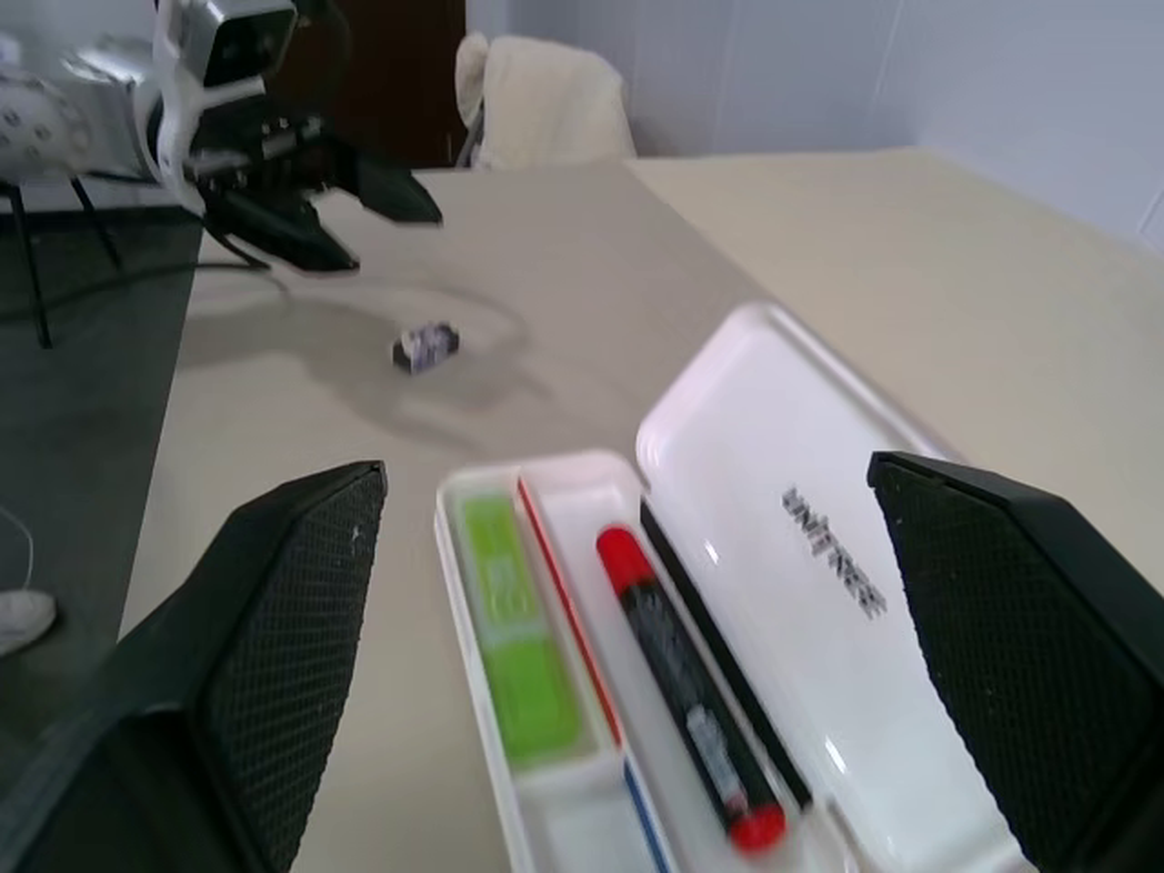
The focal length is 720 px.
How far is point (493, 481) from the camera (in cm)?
31.9
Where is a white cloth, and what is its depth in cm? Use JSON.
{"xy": [548, 100], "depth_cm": 112.8}
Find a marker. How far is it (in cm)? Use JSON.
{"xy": [681, 699], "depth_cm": 24.0}
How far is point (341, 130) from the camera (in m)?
0.32
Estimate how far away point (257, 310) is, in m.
0.45
